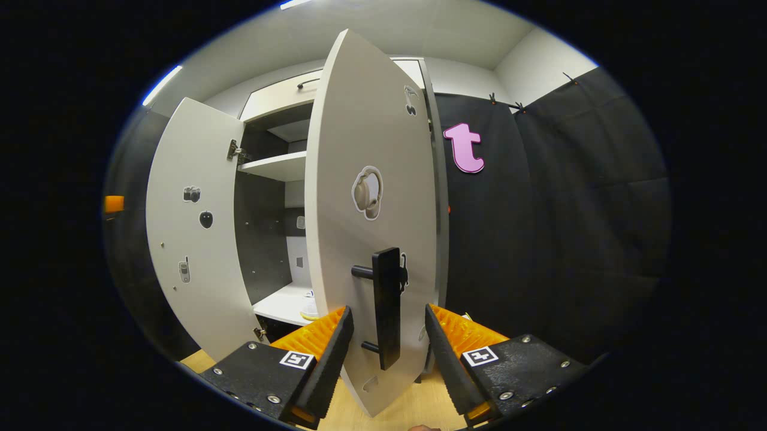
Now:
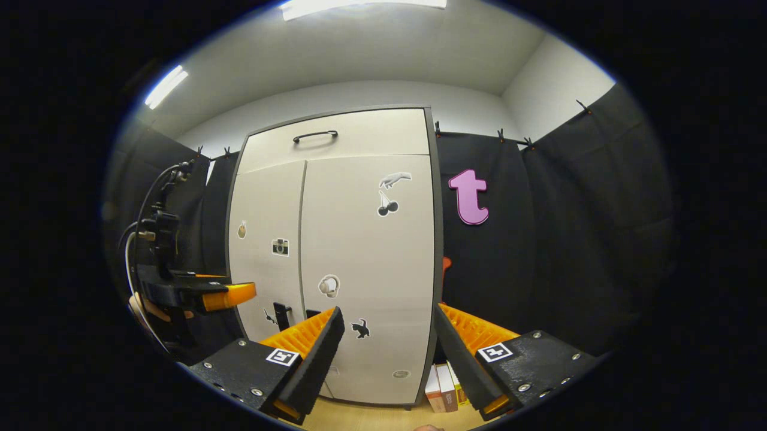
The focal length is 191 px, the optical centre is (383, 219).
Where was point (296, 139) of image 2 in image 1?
[300, 85]
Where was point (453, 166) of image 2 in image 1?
[447, 121]
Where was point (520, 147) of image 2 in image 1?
[512, 110]
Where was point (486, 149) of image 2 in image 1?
[479, 109]
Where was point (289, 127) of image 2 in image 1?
[292, 79]
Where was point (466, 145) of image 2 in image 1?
[459, 104]
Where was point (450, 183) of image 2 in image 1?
[445, 133]
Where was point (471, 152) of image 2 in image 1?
[465, 110]
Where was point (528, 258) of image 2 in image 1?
[526, 211]
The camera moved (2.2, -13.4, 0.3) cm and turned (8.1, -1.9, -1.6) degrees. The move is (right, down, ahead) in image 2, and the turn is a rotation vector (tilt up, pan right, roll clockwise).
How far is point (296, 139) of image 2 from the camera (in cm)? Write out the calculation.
Same point in image 1: (300, 85)
Lens distortion: too large to triangulate
Depth by eye: about 41.1 cm
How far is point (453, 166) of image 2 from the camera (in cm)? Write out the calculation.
Same point in image 1: (447, 121)
Lens distortion: too large to triangulate
Depth by eye: about 83.2 cm
